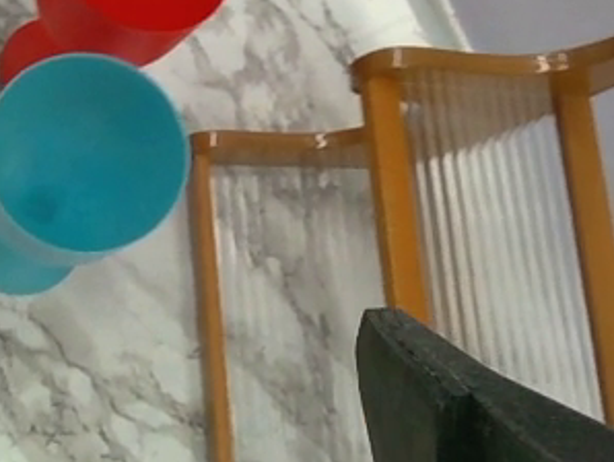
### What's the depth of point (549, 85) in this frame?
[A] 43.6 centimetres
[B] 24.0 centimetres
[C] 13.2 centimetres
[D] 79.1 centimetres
[A] 43.6 centimetres

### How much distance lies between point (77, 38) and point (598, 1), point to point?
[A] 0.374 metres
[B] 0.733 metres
[A] 0.374 metres

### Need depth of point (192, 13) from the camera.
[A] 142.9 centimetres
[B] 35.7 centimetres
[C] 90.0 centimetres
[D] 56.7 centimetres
[B] 35.7 centimetres

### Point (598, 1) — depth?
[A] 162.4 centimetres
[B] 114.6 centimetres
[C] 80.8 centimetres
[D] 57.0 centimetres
[D] 57.0 centimetres

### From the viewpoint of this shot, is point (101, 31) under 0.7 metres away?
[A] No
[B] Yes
[B] Yes

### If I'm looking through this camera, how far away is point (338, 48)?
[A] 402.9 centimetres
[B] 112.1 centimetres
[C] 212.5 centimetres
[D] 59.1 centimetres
[D] 59.1 centimetres

